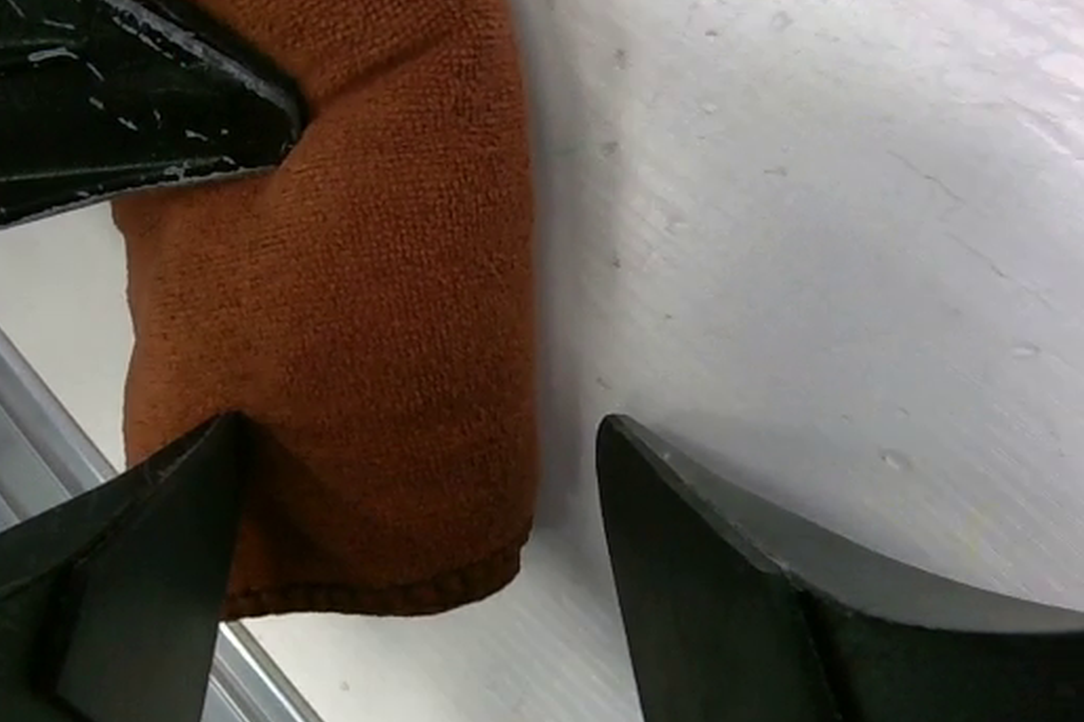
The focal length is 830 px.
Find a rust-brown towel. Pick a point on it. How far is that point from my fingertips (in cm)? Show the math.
Where the fingertips would meet: at (419, 435), depth ≈ 14.9 cm
Rust-brown towel: at (337, 299), depth ≈ 13.0 cm
Ahead = object depth - fingertip depth = 13.0 - 14.9 = -1.9 cm
Right of the fingertips ≈ -1.3 cm
Down from the fingertips ≈ -2.3 cm
Distance = sqrt(ahead^2 + right^2 + down^2) = sqrt((-1.9)^2 + (-1.3)^2 + (-2.3)^2) = 3.3 cm
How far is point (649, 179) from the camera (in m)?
0.147
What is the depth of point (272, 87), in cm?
12.9
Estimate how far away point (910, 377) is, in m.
0.130
